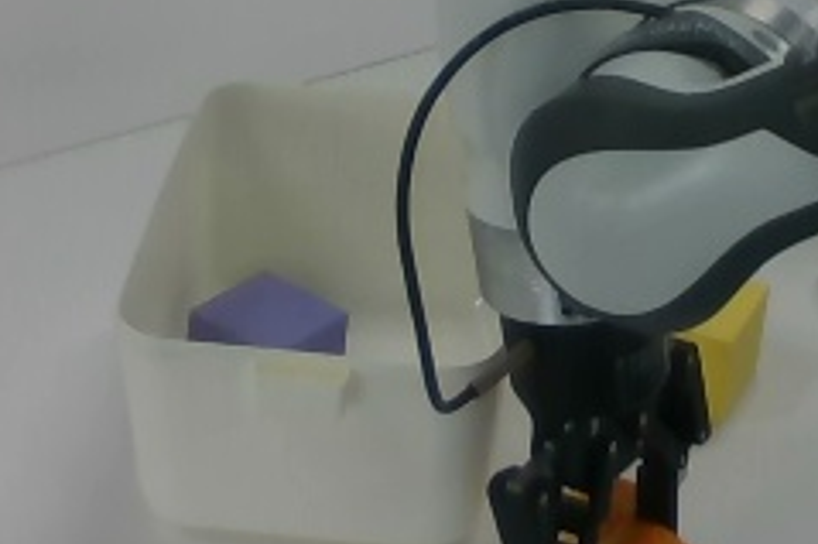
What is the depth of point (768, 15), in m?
0.811
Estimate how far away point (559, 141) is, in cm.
75.0
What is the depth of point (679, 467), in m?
1.019
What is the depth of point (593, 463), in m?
0.955
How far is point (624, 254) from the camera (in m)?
0.744
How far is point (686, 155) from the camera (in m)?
0.728
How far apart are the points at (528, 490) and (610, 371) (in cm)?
6.4
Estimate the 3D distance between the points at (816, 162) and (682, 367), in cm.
31.5
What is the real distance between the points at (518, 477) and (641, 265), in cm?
21.9
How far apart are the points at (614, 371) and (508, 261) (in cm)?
7.3
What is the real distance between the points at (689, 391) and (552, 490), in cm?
8.7
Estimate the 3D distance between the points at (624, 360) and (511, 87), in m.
0.148
